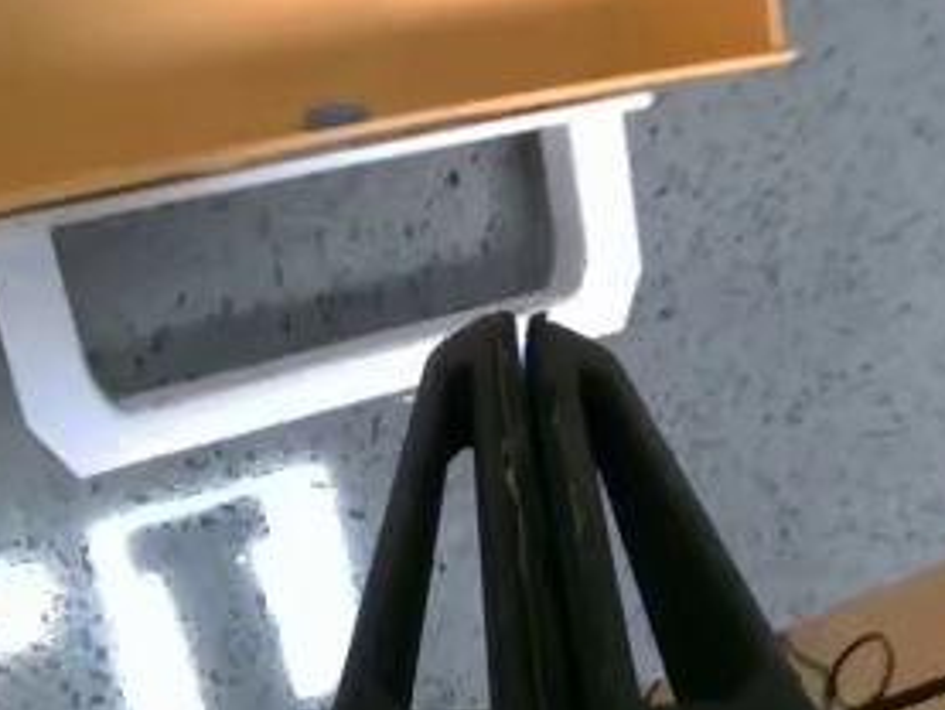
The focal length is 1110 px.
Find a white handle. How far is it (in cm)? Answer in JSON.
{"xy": [100, 431], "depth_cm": 22.7}
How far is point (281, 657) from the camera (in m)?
0.285
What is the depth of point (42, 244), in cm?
21.7
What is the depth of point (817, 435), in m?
0.339
